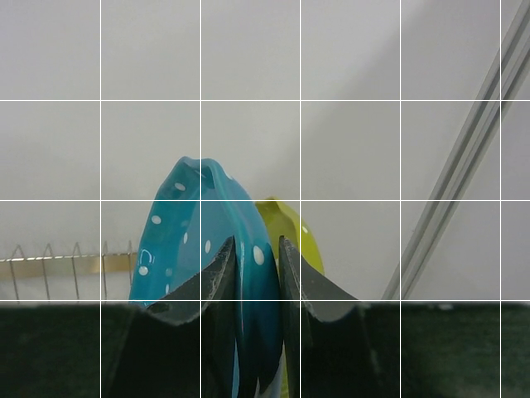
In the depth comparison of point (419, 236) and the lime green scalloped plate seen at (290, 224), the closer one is the lime green scalloped plate seen at (290, 224).
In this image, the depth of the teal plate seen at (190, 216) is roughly 9.2 inches.
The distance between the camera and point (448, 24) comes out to 14.4 inches.
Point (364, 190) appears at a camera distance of 18.1 inches.
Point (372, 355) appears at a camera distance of 1.2 inches.
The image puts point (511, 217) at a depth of 16.3 inches.
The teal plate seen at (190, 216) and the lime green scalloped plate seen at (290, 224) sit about 3.4 inches from each other.
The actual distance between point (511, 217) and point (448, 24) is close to 9.9 inches.
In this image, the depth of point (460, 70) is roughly 15.7 inches.
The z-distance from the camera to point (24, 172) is 12.9 inches.
